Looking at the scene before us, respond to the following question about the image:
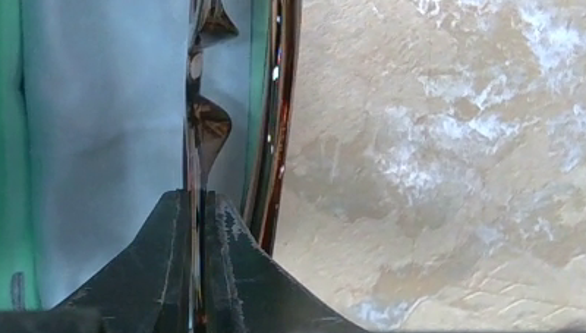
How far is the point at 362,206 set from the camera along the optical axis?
206mm

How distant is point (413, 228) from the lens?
0.212 metres

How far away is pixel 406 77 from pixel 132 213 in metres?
0.091

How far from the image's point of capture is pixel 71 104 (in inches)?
6.58

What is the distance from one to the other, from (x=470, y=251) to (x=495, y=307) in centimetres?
2.4

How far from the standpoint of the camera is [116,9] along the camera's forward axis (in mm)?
166

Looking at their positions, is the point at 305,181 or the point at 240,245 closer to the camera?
the point at 240,245

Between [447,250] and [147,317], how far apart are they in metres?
0.155

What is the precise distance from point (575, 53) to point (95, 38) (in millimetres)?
141

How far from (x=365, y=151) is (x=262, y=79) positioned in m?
0.042

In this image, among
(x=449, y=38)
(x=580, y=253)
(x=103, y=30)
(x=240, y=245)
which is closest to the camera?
(x=240, y=245)

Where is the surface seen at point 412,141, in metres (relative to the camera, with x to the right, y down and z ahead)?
(0.035, -0.008, 0.201)

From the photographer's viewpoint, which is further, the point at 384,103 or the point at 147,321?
the point at 384,103

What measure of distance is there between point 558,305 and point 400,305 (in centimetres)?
5.6

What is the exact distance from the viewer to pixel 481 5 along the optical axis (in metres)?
0.189

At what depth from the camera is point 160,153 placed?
0.606 feet

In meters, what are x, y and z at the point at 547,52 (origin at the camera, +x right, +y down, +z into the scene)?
(0.074, -0.034, 0.199)

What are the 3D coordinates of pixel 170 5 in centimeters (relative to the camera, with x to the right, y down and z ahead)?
(-3.4, -4.4, 17.0)

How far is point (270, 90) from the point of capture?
177 millimetres

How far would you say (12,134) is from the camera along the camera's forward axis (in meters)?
0.154

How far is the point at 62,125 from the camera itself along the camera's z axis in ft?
0.548

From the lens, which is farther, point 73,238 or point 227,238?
point 73,238

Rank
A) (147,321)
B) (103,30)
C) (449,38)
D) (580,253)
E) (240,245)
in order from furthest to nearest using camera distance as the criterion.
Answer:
(580,253) → (449,38) → (103,30) → (240,245) → (147,321)
